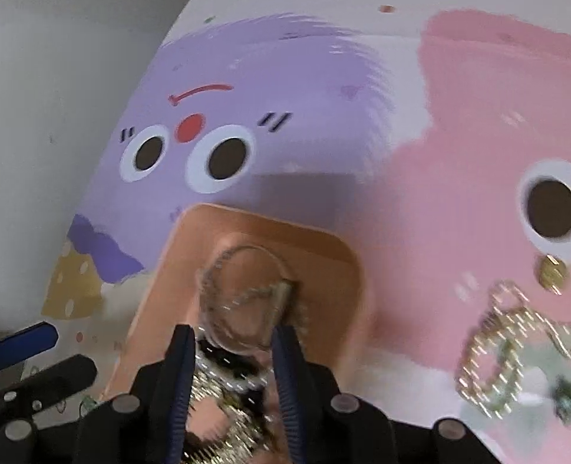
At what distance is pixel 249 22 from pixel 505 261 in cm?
35.4

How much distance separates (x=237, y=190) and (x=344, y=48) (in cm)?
16.2

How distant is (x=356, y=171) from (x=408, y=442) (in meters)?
0.195

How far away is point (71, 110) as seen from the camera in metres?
0.749

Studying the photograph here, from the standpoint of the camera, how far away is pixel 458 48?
24.6 cm

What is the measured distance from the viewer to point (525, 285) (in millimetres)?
174

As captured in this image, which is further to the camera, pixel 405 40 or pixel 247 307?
pixel 405 40

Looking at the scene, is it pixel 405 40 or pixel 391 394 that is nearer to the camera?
pixel 391 394

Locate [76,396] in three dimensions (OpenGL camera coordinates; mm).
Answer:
(-183, -150, -261)

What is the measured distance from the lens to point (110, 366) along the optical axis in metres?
0.260

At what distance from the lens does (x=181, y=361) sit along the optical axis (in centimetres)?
9.4

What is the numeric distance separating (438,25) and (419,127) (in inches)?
4.69

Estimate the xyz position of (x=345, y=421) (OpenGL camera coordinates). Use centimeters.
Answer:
(1.5, -4.2, -7.2)

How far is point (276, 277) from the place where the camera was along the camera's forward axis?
0.233 m

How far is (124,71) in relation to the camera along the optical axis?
2.851ft

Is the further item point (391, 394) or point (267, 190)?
point (267, 190)

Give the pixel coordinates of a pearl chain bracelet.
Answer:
(515,354)

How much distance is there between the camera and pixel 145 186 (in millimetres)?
323
